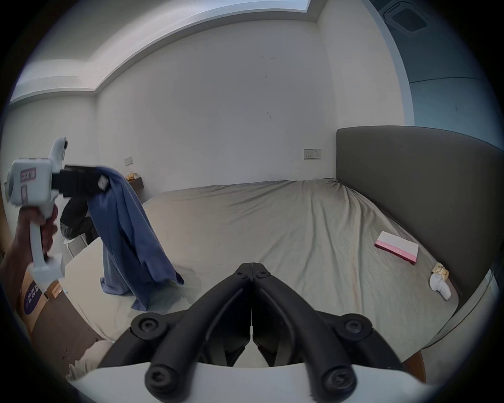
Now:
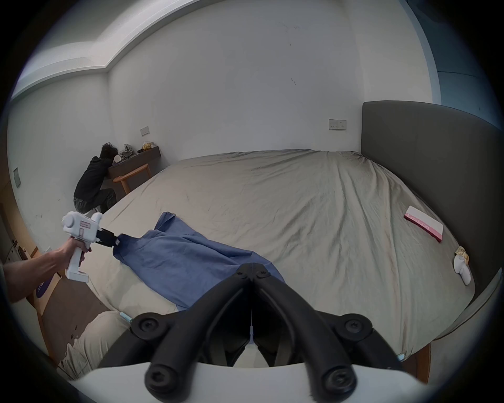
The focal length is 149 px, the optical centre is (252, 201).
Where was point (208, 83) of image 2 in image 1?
[188, 116]
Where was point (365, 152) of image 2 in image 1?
[340, 179]
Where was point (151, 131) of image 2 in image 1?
[134, 161]
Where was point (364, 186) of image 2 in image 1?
[335, 217]
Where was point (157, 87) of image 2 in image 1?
[141, 117]
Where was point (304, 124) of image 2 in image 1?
[280, 156]
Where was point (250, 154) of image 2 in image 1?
[228, 188]
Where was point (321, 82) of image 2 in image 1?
[296, 113]
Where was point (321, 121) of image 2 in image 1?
[296, 152]
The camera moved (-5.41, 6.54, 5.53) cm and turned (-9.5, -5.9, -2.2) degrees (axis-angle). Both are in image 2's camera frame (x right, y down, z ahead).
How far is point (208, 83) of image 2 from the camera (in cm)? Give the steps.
Same point in image 1: (188, 116)
Lens distortion: too large to triangulate
Depth by eye: about 109.5 cm
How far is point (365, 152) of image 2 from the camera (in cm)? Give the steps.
Same point in image 1: (340, 179)
Lens distortion: too large to triangulate
Depth by eye: about 103.9 cm
